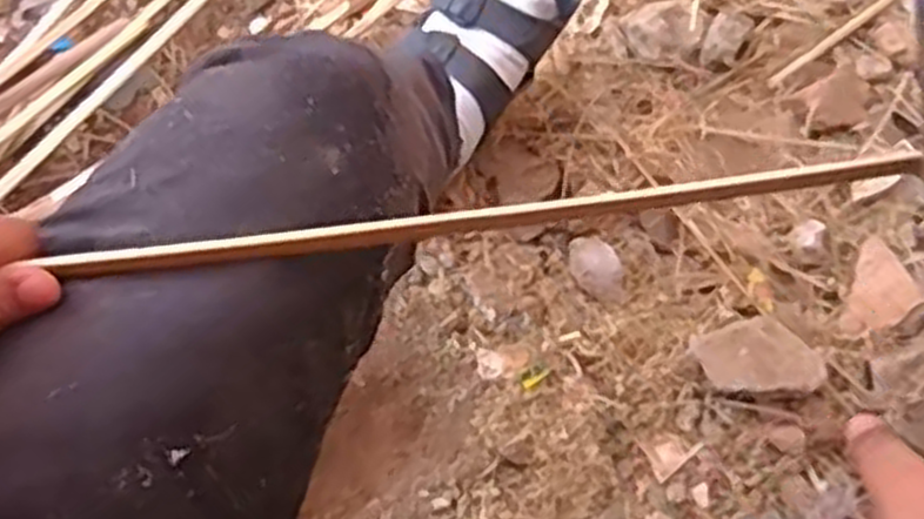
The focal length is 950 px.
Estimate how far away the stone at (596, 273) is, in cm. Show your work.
Edges: (596, 236), (597, 299)
Actual size ≈ 5.6 cm
Size in pixels = √((597 − 596)² + (299 − 236)²) = 63 px
Distance from the camera = focal length × actual size / size in pixels = 950 × 5.6 / 63 = 84.4 cm
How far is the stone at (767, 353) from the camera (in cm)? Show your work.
Edges: (692, 353), (820, 354)
Actual size ≈ 11.0 cm
Size in pixels = √((820 − 692)² + (354 − 353)²) = 128 px
Distance from the camera = focal length × actual size / size in pixels = 950 × 11.0 / 128 = 81.6 cm
